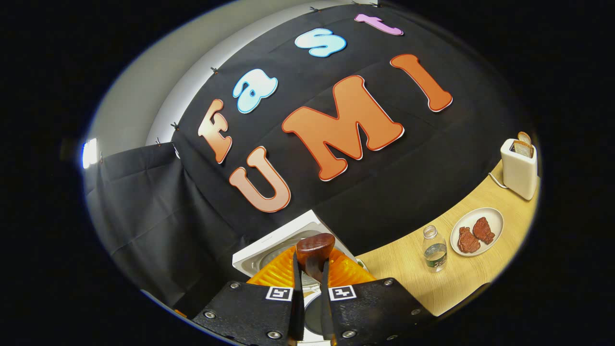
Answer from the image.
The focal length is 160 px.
d(the surface at (276, 92), the surface at (246, 277)) (centimetres): 94.2
shallower of the surface at (244, 263) and the surface at (246, 277): surface at (244, 263)
Euclidean the surface at (191, 202)–the surface at (383, 252) (centimetres): 95.3
sensor-to-surface at (210, 148) distance (centimetres): 65.1
the surface at (351, 250) → the surface at (244, 263) length (centimetres): 52.7
deeper object, the surface at (383, 252) vs the surface at (191, 202): surface at (191, 202)
the surface at (351, 250) depth from viewpoint (centimetres): 61.7
